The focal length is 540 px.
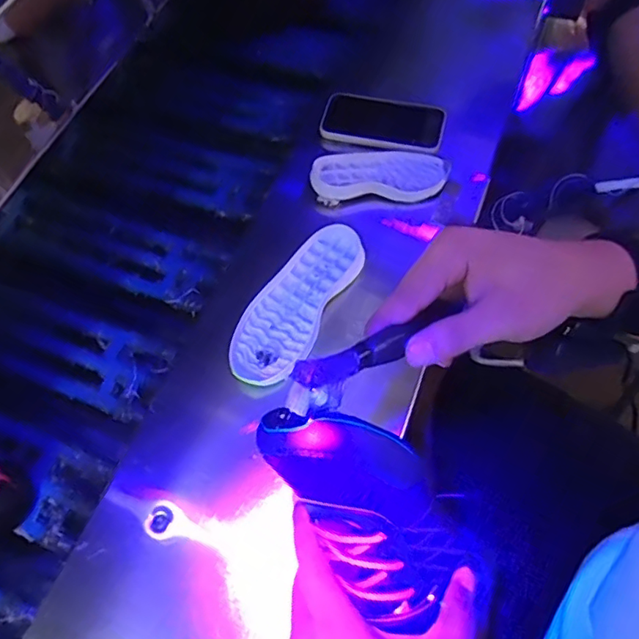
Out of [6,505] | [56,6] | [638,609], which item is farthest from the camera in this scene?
[56,6]

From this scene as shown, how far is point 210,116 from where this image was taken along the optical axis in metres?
0.805

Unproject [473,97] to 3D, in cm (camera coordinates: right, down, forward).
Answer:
(26.9, -39.2, 95.6)

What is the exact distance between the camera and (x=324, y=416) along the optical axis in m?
0.271

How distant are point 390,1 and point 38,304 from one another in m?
0.744

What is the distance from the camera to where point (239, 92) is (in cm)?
82.9

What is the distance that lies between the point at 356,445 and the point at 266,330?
308mm

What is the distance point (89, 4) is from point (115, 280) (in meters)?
0.538

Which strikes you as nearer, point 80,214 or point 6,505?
point 6,505

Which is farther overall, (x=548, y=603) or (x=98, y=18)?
(x=98, y=18)

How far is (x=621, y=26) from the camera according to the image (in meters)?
0.602

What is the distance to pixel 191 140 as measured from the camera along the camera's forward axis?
78.0 cm

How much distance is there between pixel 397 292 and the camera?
0.325m

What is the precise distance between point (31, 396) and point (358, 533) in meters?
0.476

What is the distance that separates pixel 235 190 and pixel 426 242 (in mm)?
267

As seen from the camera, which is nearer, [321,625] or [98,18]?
[321,625]

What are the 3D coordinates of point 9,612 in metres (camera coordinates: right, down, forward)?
(-0.296, 0.280, 0.514)

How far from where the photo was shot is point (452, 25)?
33.87 inches

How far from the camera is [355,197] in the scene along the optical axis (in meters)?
0.647

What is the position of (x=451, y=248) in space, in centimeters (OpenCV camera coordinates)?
(7.8, -4.3, 32.3)

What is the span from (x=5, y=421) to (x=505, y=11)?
891 millimetres

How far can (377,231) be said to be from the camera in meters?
0.645

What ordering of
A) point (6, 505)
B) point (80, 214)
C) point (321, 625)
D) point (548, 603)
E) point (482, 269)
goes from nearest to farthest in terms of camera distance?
point (321, 625) → point (482, 269) → point (6, 505) → point (548, 603) → point (80, 214)
